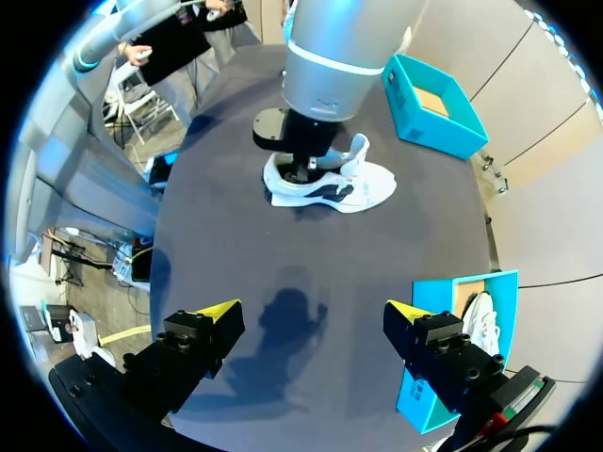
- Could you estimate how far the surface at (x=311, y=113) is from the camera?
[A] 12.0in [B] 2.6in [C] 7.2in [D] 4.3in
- [C]
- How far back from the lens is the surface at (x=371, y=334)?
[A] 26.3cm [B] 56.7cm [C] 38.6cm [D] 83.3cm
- [C]
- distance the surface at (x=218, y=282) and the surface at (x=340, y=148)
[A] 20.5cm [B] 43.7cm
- [B]
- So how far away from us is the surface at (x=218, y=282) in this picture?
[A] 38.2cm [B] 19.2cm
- [A]
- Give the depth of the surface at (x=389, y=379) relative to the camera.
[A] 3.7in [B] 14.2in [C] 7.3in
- [B]
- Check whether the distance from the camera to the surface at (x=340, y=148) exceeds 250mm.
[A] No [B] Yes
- [B]
